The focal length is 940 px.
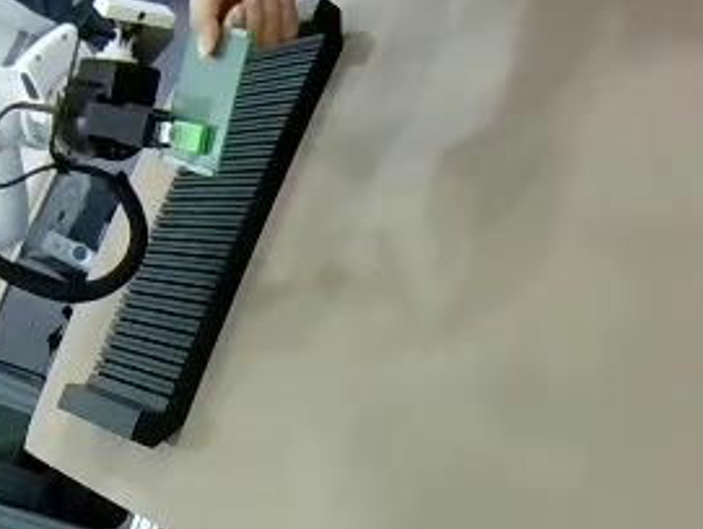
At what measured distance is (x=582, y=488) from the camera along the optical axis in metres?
0.543

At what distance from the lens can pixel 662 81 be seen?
2.099ft

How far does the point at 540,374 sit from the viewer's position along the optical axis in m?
0.602

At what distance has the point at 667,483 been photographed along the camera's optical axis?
50.4 centimetres

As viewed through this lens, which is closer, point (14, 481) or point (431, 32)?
point (431, 32)

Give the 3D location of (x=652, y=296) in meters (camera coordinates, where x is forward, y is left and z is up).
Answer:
(0.569, -0.189, -0.017)

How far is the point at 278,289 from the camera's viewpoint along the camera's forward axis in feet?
2.785

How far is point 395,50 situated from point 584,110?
262 mm

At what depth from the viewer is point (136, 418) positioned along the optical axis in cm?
84.2

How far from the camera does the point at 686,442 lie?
1.664 ft

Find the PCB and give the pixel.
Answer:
[208,76]

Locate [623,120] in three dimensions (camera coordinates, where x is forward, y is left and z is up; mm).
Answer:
(649, -193, 107)

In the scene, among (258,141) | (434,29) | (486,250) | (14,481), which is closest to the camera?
(486,250)

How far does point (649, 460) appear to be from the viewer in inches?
20.46

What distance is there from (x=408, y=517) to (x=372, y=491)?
0.044 metres

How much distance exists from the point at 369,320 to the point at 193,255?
270 mm

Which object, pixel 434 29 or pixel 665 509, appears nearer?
pixel 665 509

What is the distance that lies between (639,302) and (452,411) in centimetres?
15.4
